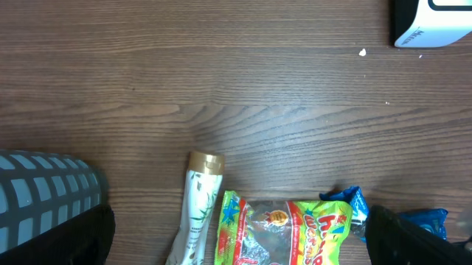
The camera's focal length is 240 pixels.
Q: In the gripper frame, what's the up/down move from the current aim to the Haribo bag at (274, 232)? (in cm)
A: Down by 17.8 centimetres.
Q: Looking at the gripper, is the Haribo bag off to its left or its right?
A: Right.
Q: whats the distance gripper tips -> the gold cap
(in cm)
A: Approximately 21.1 centimetres.
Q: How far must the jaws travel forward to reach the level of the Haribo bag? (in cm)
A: Approximately 14.8 centimetres.
